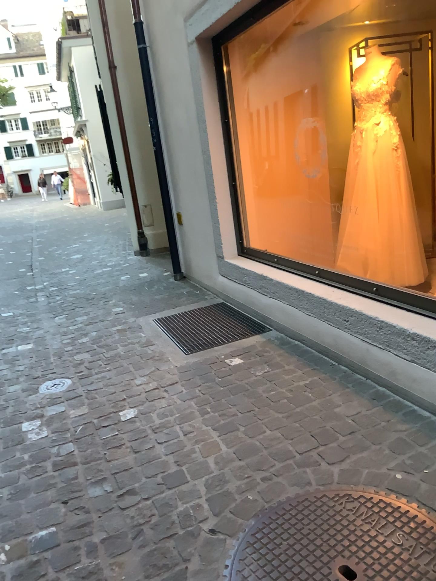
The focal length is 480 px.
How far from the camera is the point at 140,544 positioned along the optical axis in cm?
161

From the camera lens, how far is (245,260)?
12.0ft

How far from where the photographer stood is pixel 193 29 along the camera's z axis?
11.8 ft

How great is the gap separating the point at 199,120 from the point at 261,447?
9.06 ft

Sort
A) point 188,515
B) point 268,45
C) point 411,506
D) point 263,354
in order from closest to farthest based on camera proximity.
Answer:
point 411,506 → point 188,515 → point 263,354 → point 268,45

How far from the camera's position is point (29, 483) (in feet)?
6.59

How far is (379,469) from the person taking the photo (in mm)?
1780

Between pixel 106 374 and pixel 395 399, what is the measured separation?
5.61ft

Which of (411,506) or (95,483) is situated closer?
(411,506)

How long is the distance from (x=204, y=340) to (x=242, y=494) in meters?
1.66

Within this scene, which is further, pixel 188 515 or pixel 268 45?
pixel 268 45

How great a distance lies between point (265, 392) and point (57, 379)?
137cm

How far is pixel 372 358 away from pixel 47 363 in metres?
2.15

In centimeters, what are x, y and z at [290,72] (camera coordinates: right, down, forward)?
(58, -167, 380)

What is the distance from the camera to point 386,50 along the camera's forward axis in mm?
3326

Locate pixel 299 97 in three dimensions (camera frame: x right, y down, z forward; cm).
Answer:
(66, -149, 386)

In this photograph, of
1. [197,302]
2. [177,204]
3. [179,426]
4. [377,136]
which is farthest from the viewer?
[177,204]

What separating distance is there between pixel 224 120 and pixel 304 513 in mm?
2976

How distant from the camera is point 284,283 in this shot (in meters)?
3.12

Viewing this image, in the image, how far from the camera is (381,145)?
3430 mm

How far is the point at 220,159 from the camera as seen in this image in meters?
3.86

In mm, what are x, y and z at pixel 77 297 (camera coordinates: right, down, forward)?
(-1430, 135, 4941)

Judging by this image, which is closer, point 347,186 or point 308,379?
point 308,379
